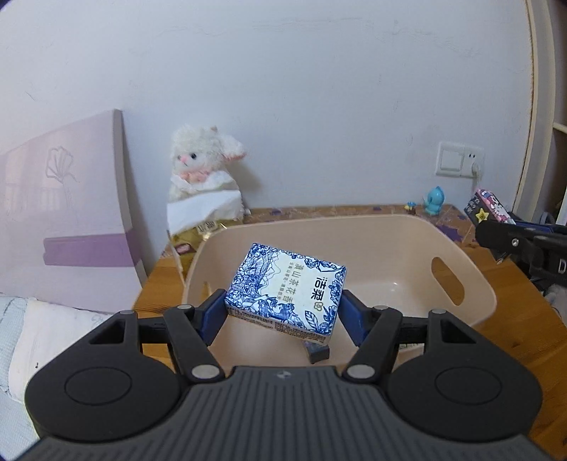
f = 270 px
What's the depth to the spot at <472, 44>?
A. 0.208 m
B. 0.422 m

B

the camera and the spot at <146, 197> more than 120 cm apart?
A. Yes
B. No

B

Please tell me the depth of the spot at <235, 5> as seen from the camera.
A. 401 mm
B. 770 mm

A

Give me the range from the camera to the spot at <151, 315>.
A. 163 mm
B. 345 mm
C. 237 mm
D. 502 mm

B

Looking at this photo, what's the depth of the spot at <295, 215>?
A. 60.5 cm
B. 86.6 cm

A

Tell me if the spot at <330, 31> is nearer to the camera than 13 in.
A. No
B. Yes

A

